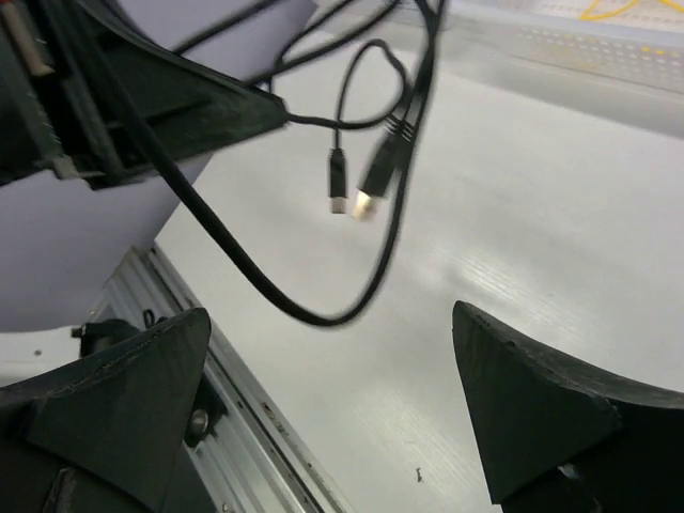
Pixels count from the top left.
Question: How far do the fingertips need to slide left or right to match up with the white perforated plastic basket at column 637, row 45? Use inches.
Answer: right: 8.7

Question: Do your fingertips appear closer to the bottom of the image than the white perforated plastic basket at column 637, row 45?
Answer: yes

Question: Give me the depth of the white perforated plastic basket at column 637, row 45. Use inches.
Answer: 12.0

